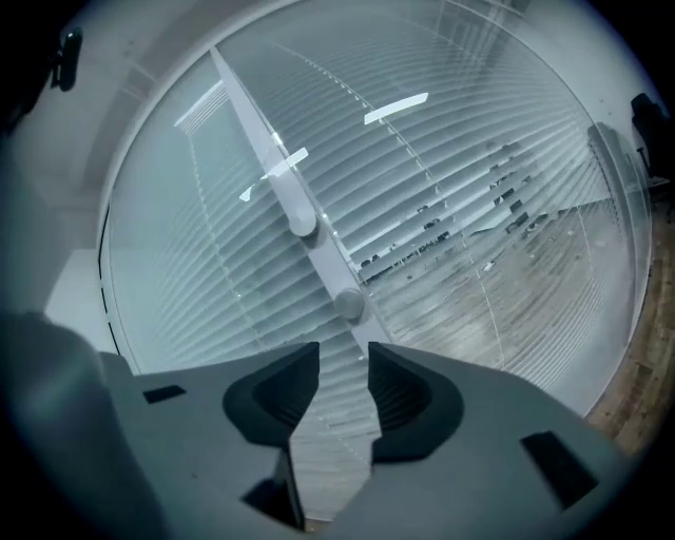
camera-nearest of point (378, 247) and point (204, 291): point (378, 247)
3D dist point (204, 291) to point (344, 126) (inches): 14.6
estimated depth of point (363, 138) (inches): 7.5
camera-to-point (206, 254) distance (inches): 9.5
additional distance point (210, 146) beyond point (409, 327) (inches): 1.6
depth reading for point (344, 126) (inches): 7.6
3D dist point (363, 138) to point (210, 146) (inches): 12.5
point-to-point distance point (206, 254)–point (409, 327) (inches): 13.9
